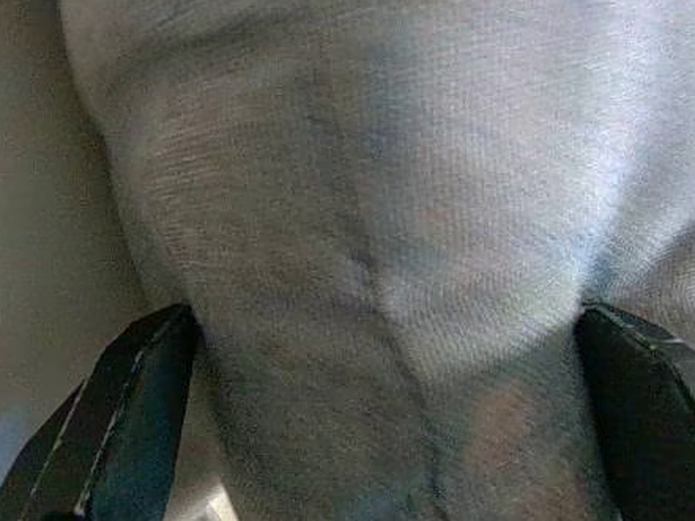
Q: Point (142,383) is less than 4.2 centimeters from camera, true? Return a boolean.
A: False
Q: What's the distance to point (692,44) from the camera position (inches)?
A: 4.2 inches
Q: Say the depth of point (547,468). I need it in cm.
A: 9.4 centimeters
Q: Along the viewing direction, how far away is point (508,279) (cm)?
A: 8.8 centimeters
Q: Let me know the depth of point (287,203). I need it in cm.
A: 8.3 centimeters
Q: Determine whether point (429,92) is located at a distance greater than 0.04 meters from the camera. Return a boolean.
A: True
